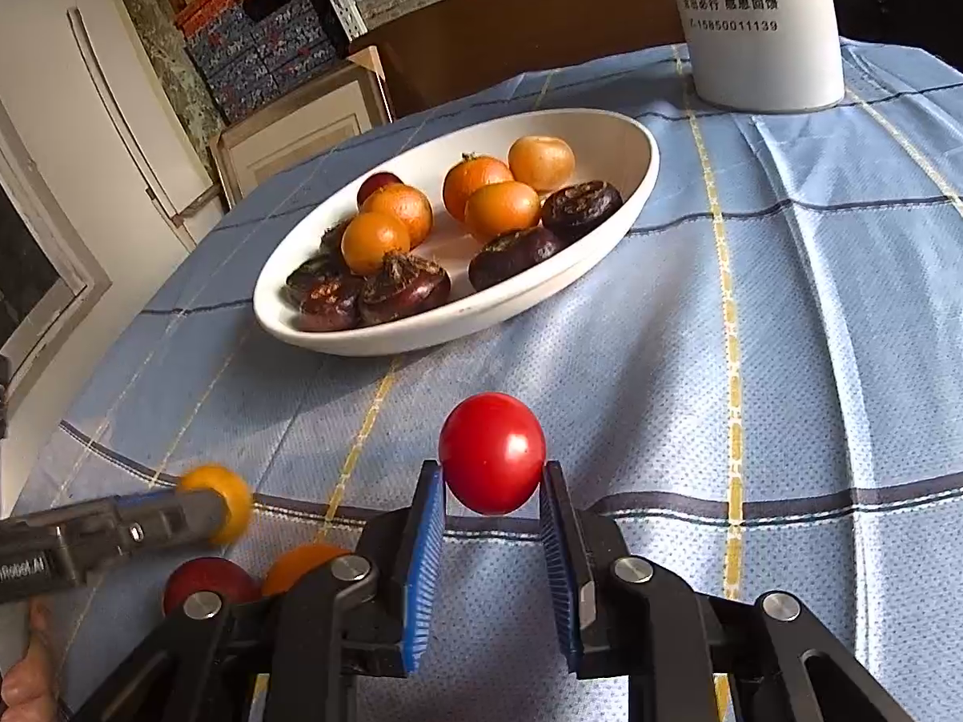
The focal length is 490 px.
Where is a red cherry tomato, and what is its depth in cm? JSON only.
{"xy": [491, 451], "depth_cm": 11.5}
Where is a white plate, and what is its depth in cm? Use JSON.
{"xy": [611, 147], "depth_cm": 28.5}
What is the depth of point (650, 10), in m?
0.880
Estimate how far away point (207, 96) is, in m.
1.300
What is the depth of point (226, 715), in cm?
4.9
